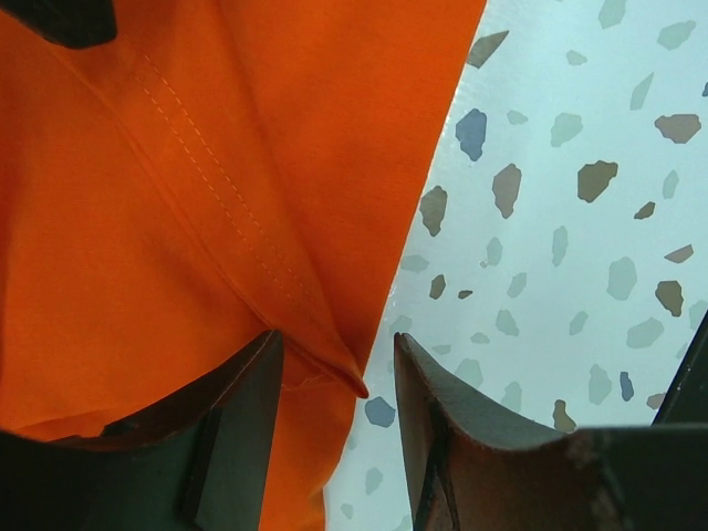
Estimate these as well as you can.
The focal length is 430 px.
1. I want the one farther from the camera, point (539, 397) or point (320, 37).
[a] point (539, 397)
[b] point (320, 37)
[a] point (539, 397)
2. What depth does the camera see point (89, 269) at?
[a] 147 millimetres
[b] 91 millimetres
[a] 147 millimetres
3. What is the distance between the camera and point (300, 258)?
[a] 91 millimetres
[b] 264 millimetres
[c] 155 millimetres
[d] 54 millimetres
[c] 155 millimetres
4. depth from camera for point (285, 505)
[a] 47 millimetres
[b] 332 millimetres
[c] 90 millimetres
[d] 173 millimetres
[d] 173 millimetres
5. distance camera point (601, 103)
[a] 169 millimetres
[b] 43 millimetres
[c] 85 millimetres
[d] 337 millimetres
[a] 169 millimetres
